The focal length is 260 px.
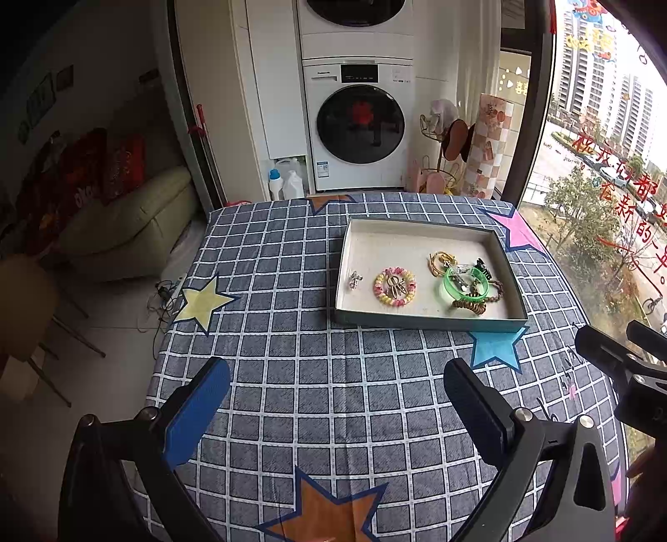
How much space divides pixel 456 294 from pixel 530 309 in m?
0.157

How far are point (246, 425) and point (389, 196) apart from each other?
0.538m

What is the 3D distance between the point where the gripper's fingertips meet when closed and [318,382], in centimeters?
20.0

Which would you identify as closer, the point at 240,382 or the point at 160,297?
the point at 240,382

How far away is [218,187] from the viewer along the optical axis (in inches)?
43.21

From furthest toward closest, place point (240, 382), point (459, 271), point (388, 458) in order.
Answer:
1. point (459, 271)
2. point (240, 382)
3. point (388, 458)

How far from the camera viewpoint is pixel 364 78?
3.385 ft

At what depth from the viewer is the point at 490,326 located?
1.049 feet

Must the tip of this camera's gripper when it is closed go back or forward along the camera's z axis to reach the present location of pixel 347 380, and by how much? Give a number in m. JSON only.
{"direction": "forward", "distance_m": 0.178}

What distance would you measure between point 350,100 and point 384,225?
3.603ft

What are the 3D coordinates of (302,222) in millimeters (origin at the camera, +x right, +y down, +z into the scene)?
(-70, -130, 522)

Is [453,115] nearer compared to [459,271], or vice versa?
[459,271]

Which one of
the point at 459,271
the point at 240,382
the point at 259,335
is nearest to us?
the point at 240,382

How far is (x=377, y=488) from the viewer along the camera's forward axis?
0.713 ft

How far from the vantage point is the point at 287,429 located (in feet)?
0.884

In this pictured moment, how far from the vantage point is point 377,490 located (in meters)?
0.217

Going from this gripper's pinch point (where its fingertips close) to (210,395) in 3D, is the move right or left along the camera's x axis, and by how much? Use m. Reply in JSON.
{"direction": "left", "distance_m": 0.051}

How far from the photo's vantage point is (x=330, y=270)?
0.430 meters

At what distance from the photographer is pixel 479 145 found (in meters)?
0.914

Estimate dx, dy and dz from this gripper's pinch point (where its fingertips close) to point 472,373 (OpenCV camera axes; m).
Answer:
(0.054, 0.001, -0.042)

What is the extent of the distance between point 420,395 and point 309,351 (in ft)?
0.513

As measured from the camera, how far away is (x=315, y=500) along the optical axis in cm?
21.2

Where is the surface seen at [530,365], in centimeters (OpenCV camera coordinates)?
(28.9, 12.0, 28.9)

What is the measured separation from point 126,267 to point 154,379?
111.2 cm

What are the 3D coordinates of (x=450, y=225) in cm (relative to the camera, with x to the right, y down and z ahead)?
(21.6, -11.3, 44.7)

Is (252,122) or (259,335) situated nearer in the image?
(259,335)

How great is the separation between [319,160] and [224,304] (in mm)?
1300
